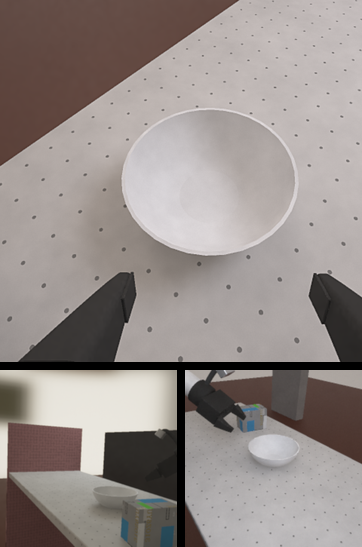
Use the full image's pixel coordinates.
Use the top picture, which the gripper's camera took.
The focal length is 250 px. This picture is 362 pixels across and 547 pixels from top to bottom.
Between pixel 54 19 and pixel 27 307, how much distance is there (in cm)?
225.6

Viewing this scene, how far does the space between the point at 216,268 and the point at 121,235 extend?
0.102 m

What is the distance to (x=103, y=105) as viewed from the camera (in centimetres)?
37.3

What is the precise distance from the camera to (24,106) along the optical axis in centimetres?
143.6

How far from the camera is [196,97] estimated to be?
1.208 ft

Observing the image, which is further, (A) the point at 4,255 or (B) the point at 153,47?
(B) the point at 153,47

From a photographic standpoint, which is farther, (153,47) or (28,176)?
(153,47)

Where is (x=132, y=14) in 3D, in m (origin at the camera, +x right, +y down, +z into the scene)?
(-0.353, -1.223, 1.903)

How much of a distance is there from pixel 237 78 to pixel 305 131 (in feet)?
0.445

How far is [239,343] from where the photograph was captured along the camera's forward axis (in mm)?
205

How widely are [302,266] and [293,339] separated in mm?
62

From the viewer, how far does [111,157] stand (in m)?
0.320

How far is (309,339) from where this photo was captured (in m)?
0.200

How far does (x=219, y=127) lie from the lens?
0.285 m

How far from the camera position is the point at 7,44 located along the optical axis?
1.779 m

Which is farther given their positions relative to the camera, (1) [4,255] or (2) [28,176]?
(2) [28,176]

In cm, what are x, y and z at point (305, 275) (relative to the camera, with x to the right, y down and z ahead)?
(11.5, 8.8, 22.6)

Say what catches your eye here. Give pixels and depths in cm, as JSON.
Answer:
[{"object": "bowl", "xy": [209, 181], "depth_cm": 28.5}]
